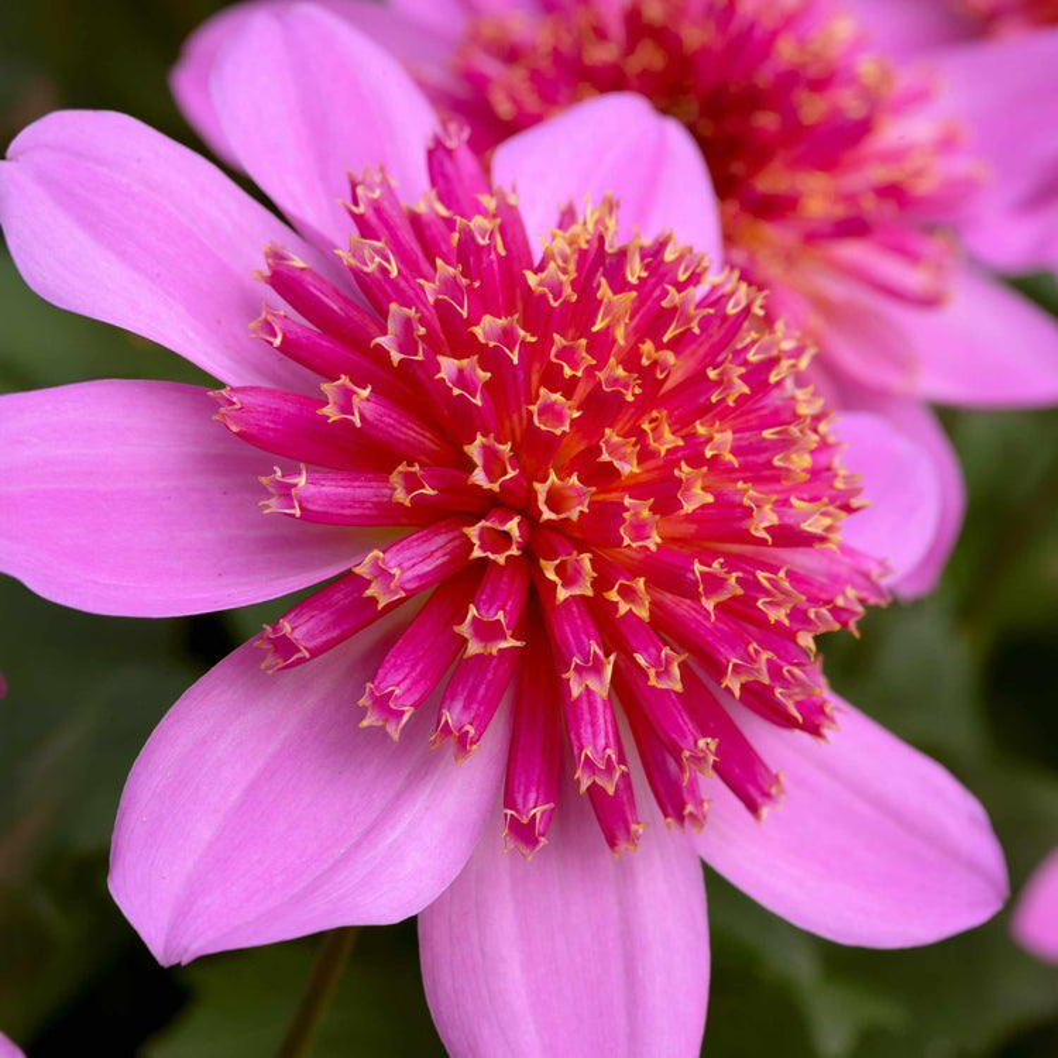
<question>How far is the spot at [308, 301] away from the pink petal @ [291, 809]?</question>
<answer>4.1 centimetres</answer>
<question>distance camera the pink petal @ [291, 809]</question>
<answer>14.4 centimetres</answer>
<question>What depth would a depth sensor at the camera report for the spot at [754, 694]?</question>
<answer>15.6 centimetres</answer>
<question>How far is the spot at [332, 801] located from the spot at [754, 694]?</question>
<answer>3.6 centimetres</answer>
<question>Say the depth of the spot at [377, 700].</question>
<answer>14.3 centimetres</answer>
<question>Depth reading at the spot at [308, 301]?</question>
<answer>15.1 centimetres</answer>
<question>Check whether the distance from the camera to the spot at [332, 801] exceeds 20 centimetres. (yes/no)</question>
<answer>no</answer>
